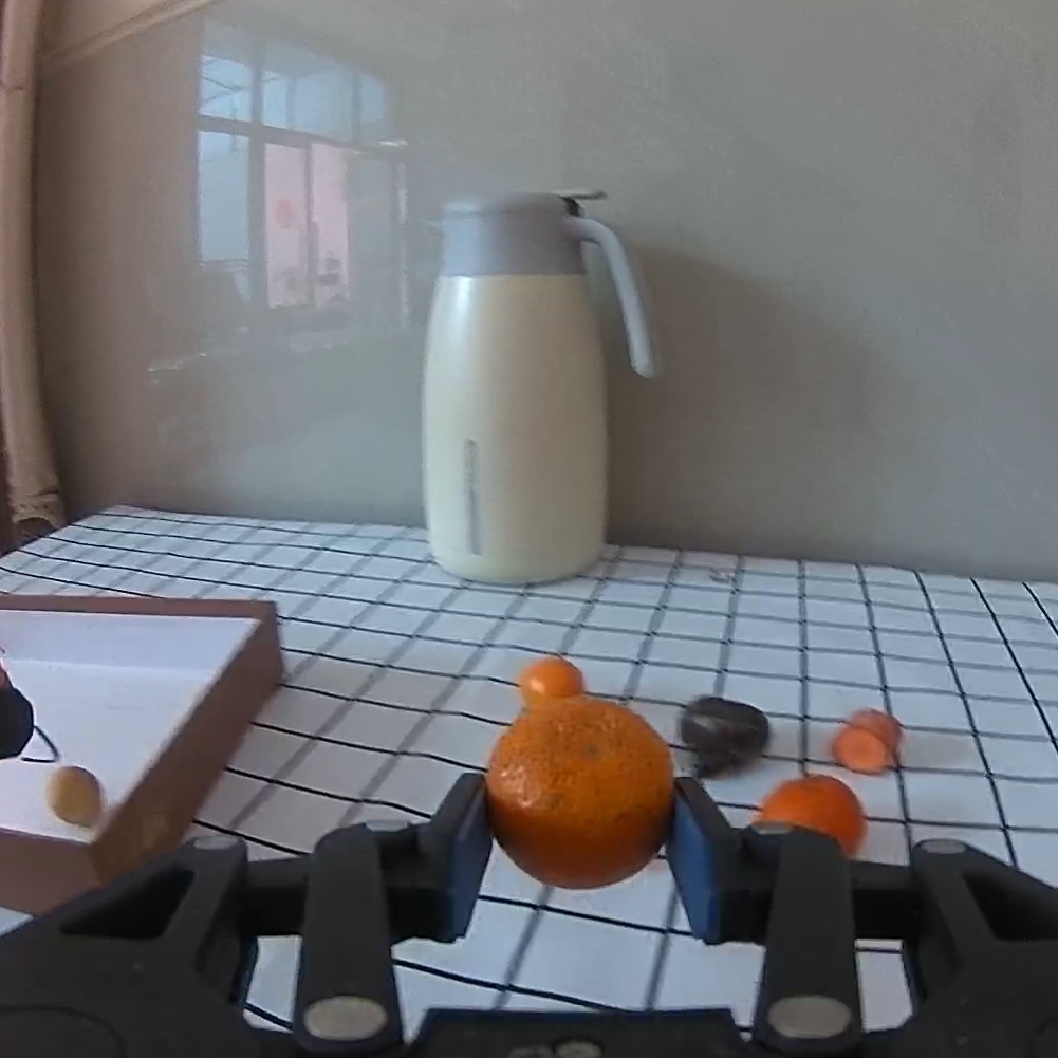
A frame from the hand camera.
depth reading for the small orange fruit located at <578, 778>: 5.0 in.
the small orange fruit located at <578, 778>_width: 1.2 in.
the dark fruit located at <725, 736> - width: 1.6 in.
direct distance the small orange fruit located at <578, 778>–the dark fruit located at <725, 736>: 9.0 in.
